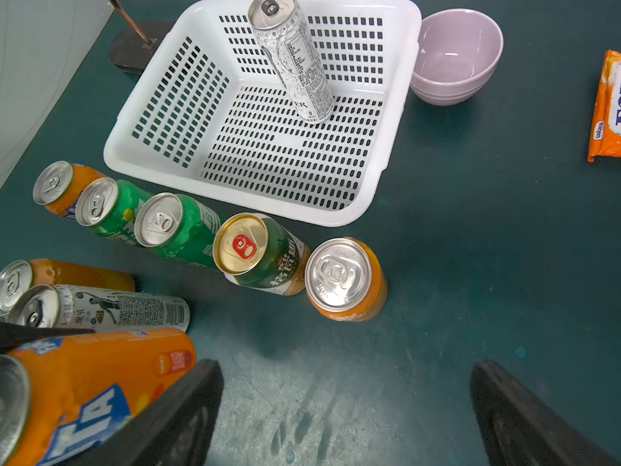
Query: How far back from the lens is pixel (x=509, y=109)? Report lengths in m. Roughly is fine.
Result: 0.32 m.
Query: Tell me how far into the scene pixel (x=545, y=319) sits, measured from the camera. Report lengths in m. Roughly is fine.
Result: 0.25 m.
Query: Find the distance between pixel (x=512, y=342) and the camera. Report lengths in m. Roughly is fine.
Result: 0.25 m.
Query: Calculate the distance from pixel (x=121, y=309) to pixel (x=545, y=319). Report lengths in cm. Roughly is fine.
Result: 43 cm.
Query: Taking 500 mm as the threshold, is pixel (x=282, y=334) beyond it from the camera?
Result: No.
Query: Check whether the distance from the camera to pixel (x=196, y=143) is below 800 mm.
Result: Yes.
